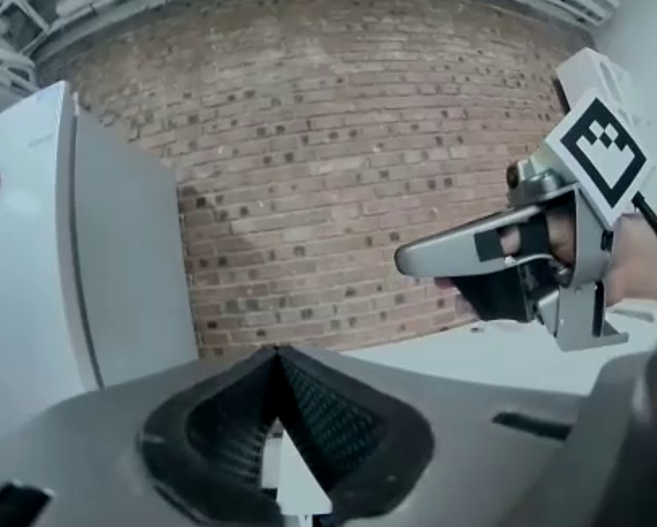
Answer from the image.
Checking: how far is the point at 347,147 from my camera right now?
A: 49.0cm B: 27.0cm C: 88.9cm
C

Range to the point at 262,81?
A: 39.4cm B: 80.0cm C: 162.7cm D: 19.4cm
B

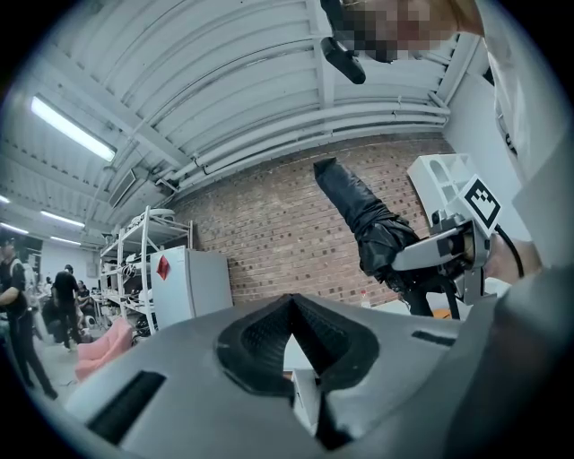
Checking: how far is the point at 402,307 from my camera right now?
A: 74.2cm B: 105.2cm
A

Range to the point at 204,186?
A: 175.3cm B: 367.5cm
A

